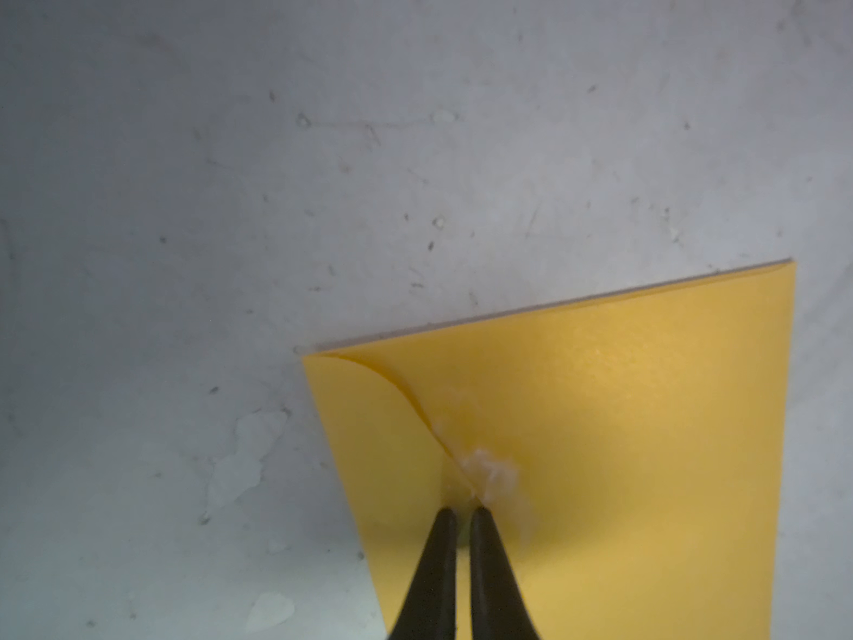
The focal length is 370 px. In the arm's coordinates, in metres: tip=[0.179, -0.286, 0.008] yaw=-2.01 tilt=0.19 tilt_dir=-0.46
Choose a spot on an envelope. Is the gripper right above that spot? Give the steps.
Envelope: at (606, 430)
Spot straight below the gripper: (469, 529)
Error right in the image ~ 0.033 m
Error up in the image ~ 0.026 m
Image right, in the arm's axes = (cos(yaw), sin(yaw)) = (cos(-2.01), sin(-2.01)) = (-0.425, -0.905)
Image up, in the arm's axes = (-sin(yaw), cos(yaw)) = (0.905, -0.425)
Move = error right * image right + error up * image up = 0.033 * (-0.425, -0.905) + 0.026 * (0.905, -0.425) = (0.010, -0.041) m
Target = tip + move = (0.179, -0.286) + (0.010, -0.041) = (0.189, -0.327) m
Length of the move = sqrt(0.010**2 + (-0.041)**2) = 0.042 m
Lined up (within 0.02 m)? 0.042 >= 0.02, so no
